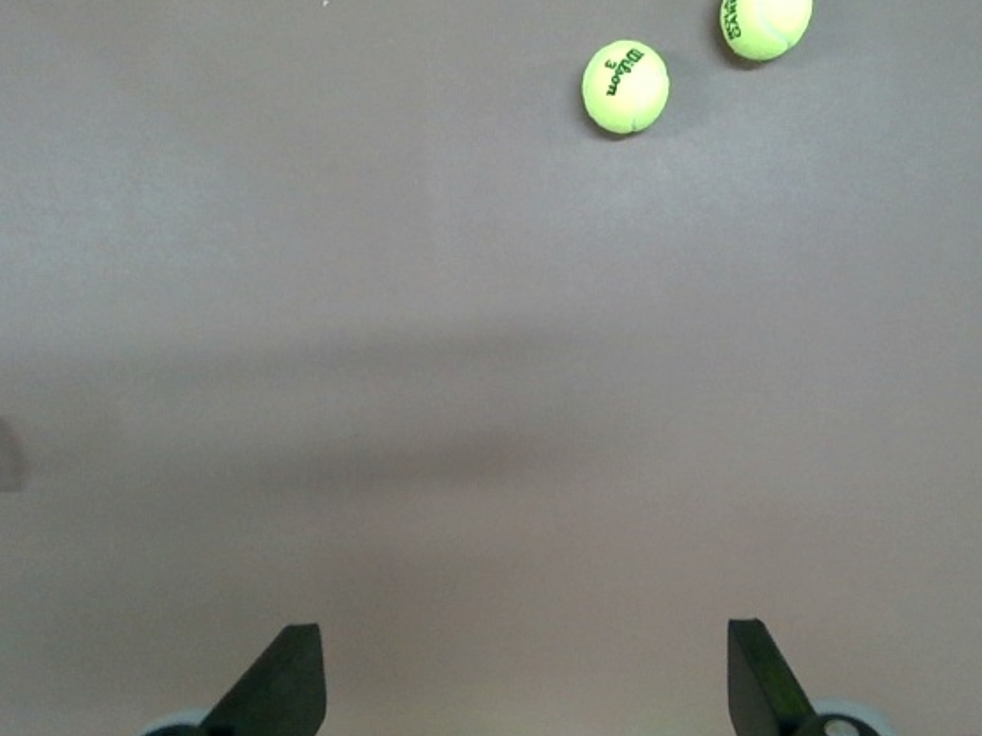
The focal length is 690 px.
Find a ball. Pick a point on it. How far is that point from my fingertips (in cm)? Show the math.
Where the fingertips would meet: at (526, 632), depth: about 16.4 cm
Ball: at (624, 78), depth: about 51.7 cm
Forward = object depth - fingertip depth = 51.7 - 16.4 = 35.3 cm
Right of the fingertips: about 5.1 cm
Down from the fingertips: about -28.9 cm
Distance = sqrt(forward^2 + right^2 + down^2) = sqrt(35.3^2 + 5.1^2 + (-28.9)^2) = 45.9 cm
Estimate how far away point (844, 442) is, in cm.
63.5
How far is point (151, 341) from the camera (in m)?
0.63
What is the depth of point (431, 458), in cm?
64.7
